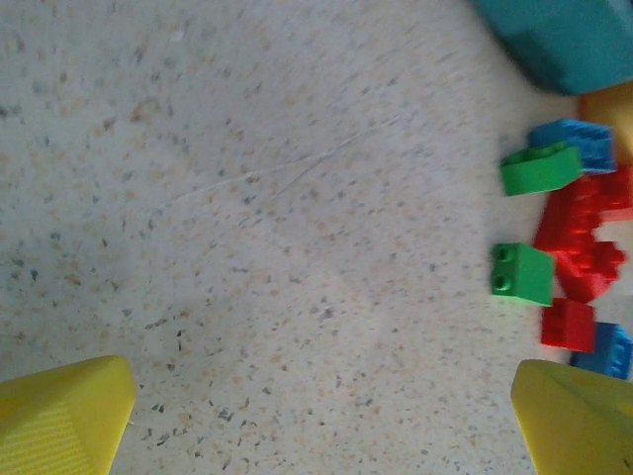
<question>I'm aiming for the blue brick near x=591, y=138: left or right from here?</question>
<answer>Right, I think.</answer>
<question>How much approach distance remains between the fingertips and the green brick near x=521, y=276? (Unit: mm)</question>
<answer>119 mm ahead.</answer>
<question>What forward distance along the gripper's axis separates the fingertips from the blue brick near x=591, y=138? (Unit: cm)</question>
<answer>20.2 cm forward.</answer>
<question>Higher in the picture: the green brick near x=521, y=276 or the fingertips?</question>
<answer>The green brick near x=521, y=276 is higher in the picture.</answer>
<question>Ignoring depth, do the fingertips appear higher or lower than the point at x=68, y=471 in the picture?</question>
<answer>The fingertips are higher in the picture.</answer>
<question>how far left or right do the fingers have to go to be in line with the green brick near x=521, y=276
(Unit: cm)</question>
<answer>11.3 cm to the right, approximately.</answer>
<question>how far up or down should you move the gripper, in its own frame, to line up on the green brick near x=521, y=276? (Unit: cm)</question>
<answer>Shift 4.6 cm down.</answer>
